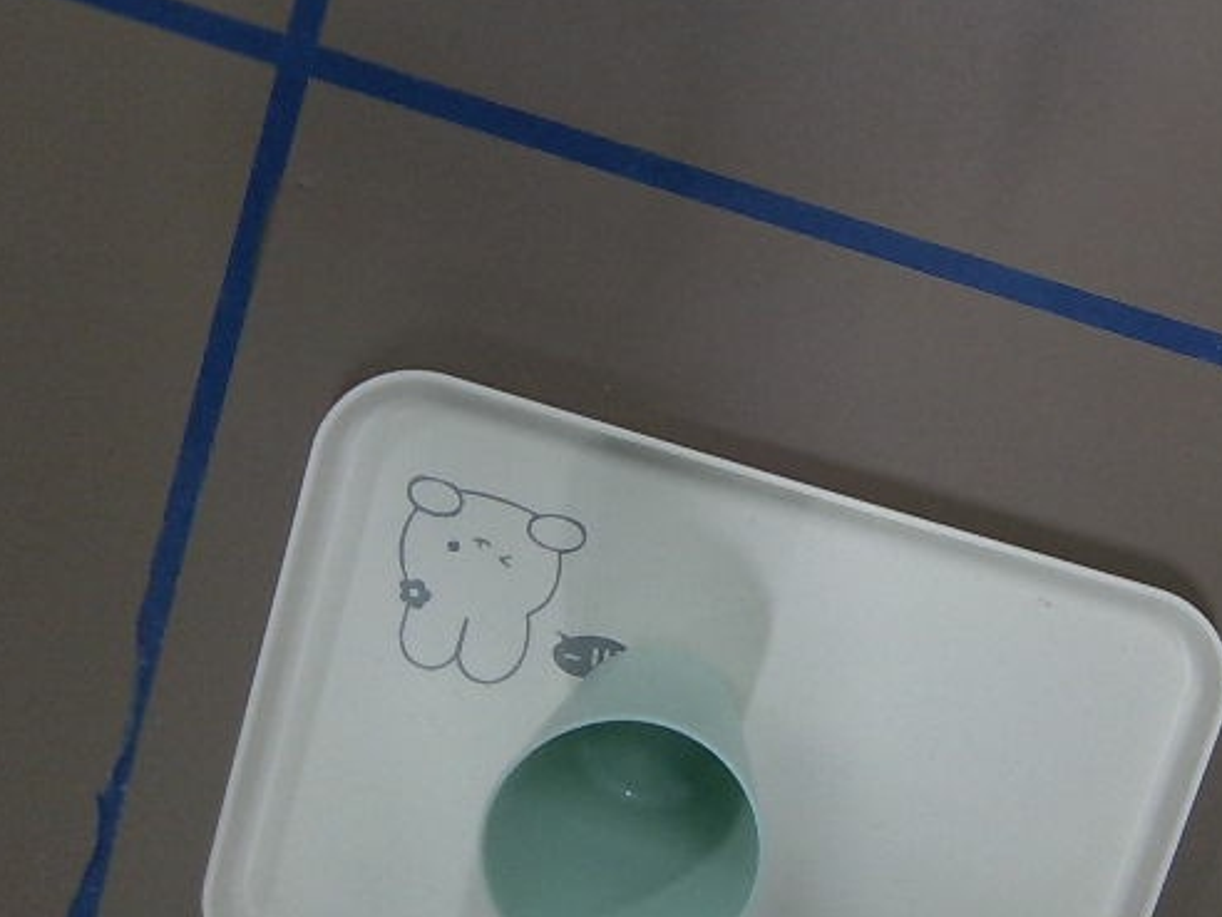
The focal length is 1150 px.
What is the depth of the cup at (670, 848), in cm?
34.6
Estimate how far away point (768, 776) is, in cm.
38.9
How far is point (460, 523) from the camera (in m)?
0.375
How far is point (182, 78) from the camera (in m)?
0.355
